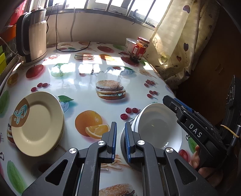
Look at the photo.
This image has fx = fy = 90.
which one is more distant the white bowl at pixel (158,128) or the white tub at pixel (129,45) white tub
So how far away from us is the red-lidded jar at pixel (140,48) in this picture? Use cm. 39.1
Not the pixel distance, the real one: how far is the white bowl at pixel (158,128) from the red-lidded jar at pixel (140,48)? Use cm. 38.8
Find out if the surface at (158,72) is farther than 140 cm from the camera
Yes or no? no
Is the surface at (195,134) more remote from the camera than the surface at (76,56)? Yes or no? no
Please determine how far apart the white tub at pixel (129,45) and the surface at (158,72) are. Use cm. 28.8
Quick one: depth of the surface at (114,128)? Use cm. 10.5
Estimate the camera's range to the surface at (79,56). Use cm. 33.7
